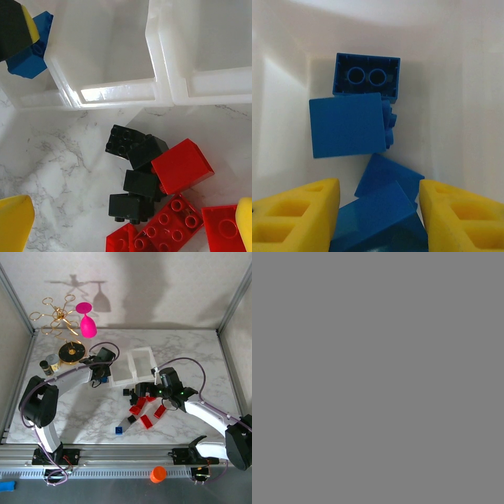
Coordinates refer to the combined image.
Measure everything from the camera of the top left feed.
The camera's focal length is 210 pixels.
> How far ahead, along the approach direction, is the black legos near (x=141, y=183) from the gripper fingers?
7.4cm
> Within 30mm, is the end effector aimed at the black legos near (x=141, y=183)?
no
